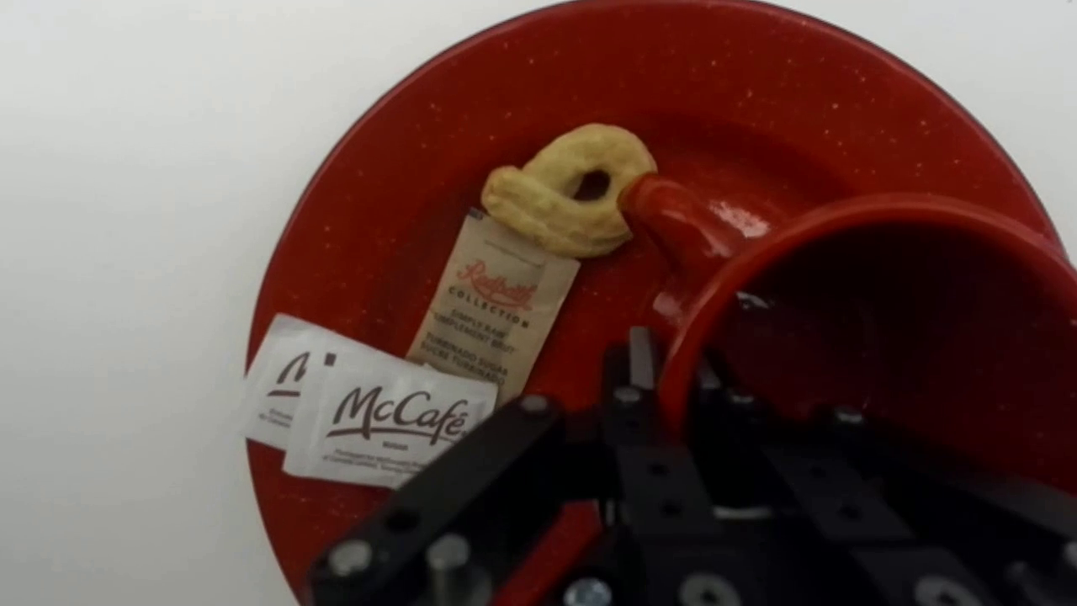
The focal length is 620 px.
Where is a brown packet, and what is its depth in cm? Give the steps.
Location: (506, 280)
Endpoints: (460, 375), (524, 238)
Span in pixels = sqrt((524 - 460)^2 + (375 - 238)^2) = 151 px
Real span ≈ 5.4 cm
Depth = focal length * real span / span in pixels = 620 * 5.4 / 151 = 22.2 cm
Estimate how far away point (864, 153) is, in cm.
18.5
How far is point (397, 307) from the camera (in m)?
0.22
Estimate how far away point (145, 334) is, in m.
0.23
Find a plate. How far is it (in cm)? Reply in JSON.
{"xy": [779, 114], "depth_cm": 18.9}
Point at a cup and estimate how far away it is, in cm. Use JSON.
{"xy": [884, 304], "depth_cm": 17.5}
